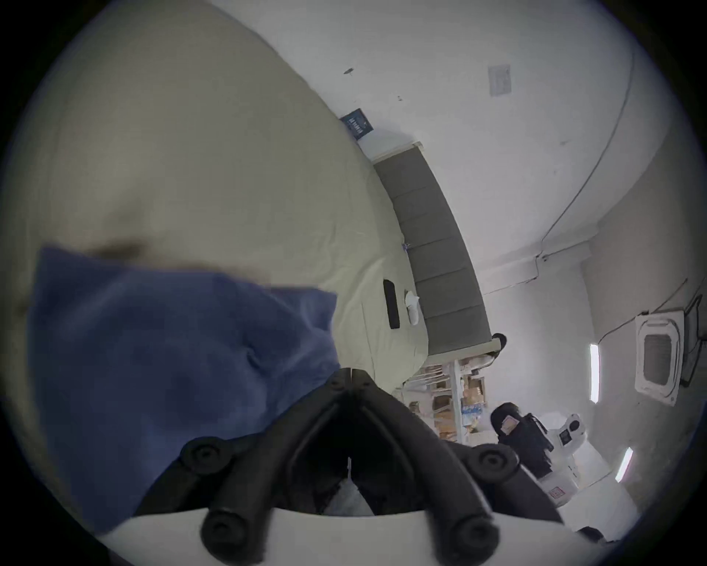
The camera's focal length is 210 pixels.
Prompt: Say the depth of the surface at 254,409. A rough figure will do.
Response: About 14 cm

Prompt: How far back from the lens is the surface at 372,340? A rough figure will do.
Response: About 44 cm

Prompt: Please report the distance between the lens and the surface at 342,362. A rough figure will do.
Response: About 31 cm

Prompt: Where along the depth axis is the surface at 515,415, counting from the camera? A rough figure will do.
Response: About 15 cm

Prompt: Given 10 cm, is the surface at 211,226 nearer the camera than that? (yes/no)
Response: No

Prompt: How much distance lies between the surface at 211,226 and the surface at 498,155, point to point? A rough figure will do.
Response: About 189 cm

